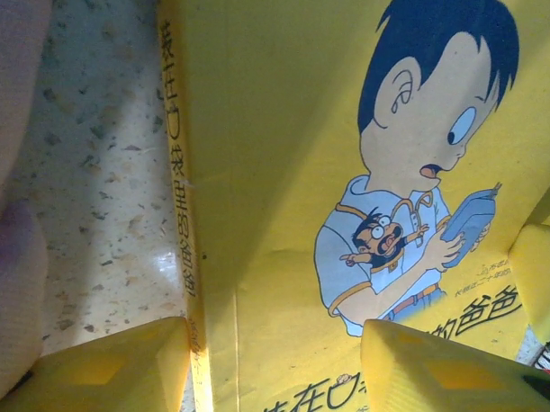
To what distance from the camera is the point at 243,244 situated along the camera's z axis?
0.259 ft

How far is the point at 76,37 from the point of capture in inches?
2.44

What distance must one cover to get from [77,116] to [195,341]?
0.06 metres

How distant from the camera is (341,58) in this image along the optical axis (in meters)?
0.07

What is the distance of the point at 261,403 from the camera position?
10.7cm

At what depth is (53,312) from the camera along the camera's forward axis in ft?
0.26

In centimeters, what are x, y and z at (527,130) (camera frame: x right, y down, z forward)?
(7.7, -2.3, 10.7)

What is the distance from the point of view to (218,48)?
60 millimetres

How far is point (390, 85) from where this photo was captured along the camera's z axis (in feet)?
0.26

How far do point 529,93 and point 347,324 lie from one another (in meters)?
0.09

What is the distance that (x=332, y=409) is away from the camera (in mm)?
126

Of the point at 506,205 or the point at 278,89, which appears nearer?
the point at 278,89

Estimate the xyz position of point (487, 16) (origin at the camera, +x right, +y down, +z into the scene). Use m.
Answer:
(0.049, -0.044, 0.082)

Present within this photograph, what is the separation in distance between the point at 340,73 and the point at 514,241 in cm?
10.4

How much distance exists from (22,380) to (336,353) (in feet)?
0.28

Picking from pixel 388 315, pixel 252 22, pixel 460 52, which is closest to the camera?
pixel 252 22

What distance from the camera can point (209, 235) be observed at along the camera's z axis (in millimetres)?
74

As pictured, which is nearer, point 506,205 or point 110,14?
point 110,14

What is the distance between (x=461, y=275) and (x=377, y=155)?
68 mm

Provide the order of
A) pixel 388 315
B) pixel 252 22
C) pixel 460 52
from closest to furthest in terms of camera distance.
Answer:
pixel 252 22
pixel 460 52
pixel 388 315

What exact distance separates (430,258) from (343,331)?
37mm

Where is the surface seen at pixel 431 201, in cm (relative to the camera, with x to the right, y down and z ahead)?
(4.5, -0.1, 10.1)

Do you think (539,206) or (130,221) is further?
(539,206)
